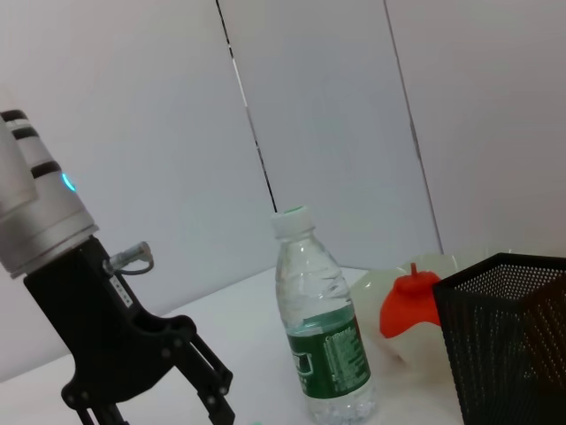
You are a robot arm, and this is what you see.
**I'm trying to figure out how much farther back pixel (83, 30) is than pixel (414, 310). Any idea? Reply in plain English.**
Pixel (83, 30) is farther by 35.2 centimetres.

**Range to pixel (278, 344)? Reply in plain English.**
63.7 centimetres.

**Estimate how far from the lens pixel (293, 263) is. Reply in plain English.**
Close to 42.1 centimetres.

